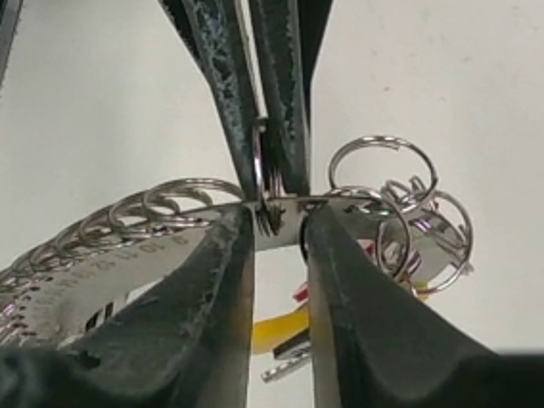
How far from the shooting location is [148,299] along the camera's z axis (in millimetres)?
97

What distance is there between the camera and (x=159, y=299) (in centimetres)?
9.7

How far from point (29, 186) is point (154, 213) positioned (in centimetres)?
30.7

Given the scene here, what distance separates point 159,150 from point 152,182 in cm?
2.5

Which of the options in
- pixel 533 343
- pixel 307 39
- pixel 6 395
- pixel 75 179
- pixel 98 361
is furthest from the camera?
pixel 533 343

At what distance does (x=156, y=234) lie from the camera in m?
0.162

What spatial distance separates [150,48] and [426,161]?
0.214 meters

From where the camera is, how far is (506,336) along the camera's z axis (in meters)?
0.494

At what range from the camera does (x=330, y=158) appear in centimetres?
52.1

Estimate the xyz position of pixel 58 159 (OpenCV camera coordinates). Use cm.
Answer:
(-13.1, -2.8, 46.0)

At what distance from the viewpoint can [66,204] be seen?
1.470ft

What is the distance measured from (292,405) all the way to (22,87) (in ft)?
0.847

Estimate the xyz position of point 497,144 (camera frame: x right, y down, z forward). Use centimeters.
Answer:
(17.5, -4.6, 57.4)

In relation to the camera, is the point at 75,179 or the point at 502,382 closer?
the point at 502,382

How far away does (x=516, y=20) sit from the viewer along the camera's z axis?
25.74 inches

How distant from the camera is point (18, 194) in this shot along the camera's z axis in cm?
44.2

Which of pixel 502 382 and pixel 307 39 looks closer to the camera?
pixel 502 382

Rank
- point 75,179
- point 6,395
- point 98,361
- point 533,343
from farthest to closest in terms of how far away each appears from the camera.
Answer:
point 533,343
point 75,179
point 98,361
point 6,395

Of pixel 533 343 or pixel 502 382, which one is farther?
pixel 533 343

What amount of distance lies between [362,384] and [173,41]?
0.487 meters

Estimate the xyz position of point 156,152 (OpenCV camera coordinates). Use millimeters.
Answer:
(-75, -34, 482)

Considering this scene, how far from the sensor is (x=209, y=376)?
0.075 m

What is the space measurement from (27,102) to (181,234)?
1.143 feet
